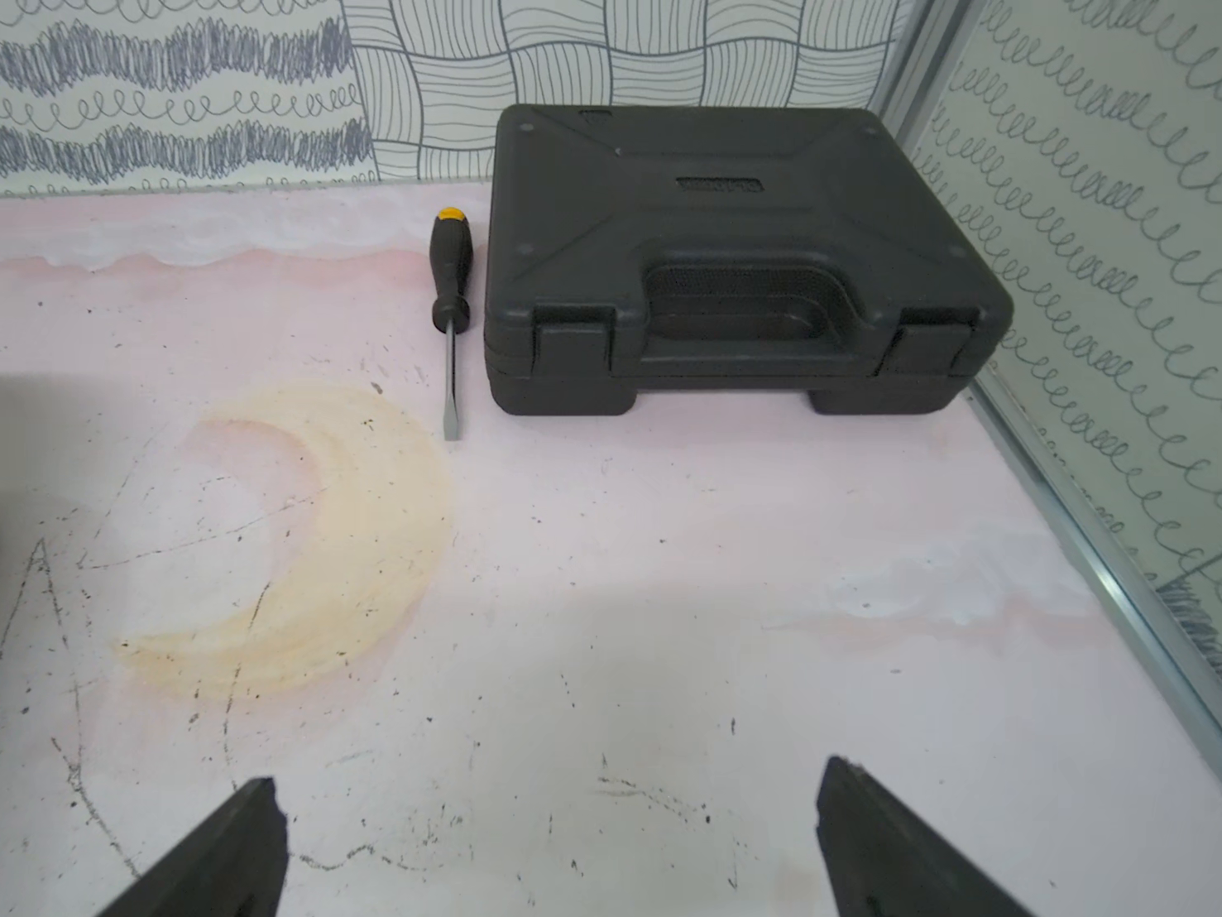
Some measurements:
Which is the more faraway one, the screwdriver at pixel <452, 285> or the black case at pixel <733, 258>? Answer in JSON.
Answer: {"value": "screwdriver"}
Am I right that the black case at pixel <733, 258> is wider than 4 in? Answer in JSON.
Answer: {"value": true}
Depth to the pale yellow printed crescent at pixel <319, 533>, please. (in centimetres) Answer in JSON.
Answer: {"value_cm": 24.1}
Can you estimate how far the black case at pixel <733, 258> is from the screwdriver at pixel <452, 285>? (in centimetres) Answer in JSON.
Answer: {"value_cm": 14.8}
